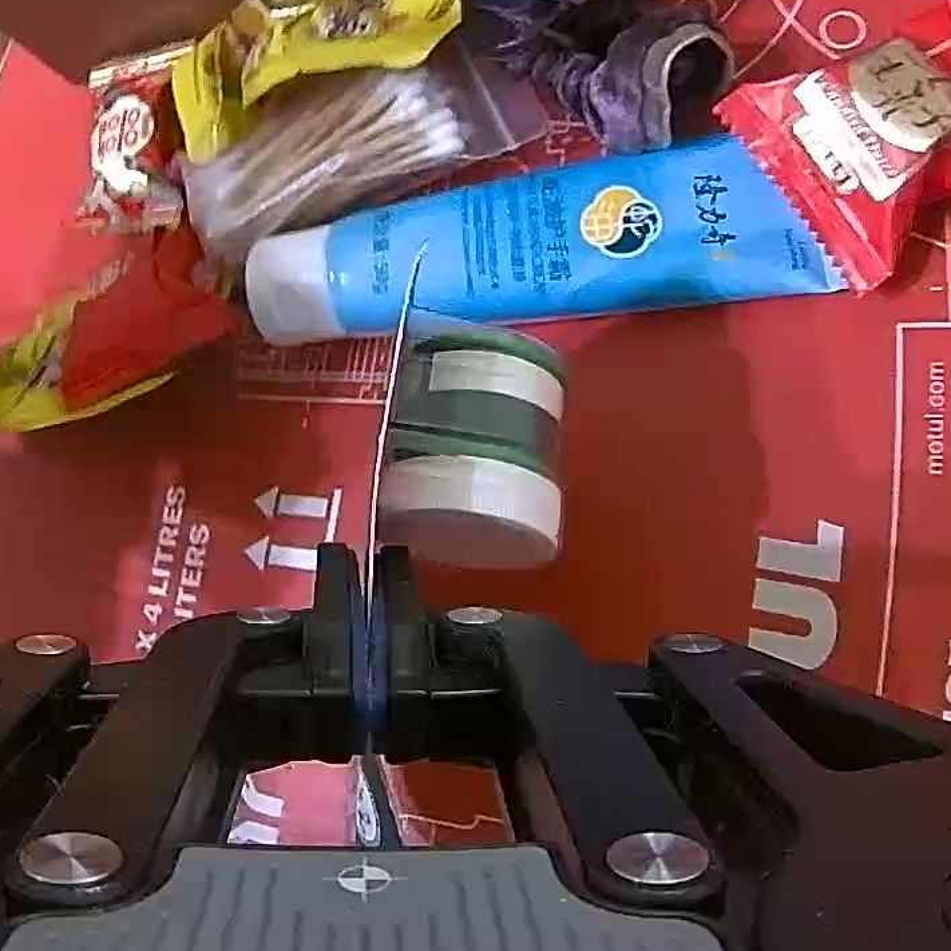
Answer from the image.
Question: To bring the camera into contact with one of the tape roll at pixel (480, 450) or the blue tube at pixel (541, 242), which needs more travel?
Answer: the blue tube

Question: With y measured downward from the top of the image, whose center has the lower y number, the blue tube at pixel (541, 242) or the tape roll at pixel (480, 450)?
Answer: the blue tube

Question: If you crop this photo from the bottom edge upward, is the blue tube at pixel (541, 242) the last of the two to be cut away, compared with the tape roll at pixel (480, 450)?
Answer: yes

